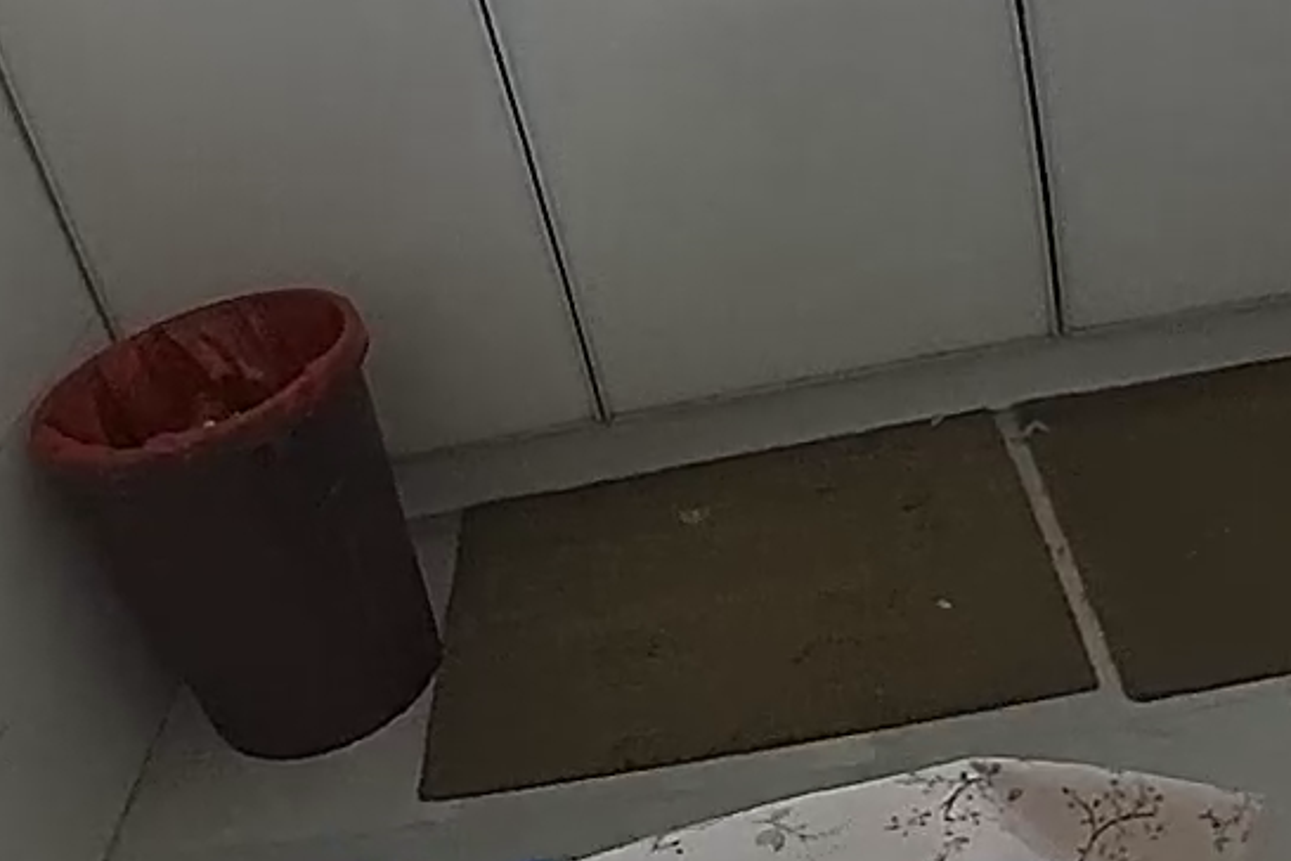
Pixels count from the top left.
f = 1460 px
What's the red-lined waste bin's width in cm? Format: JSON
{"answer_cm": 22.2}
How long is the red-lined waste bin please in cm? Format: JSON
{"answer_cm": 37.3}
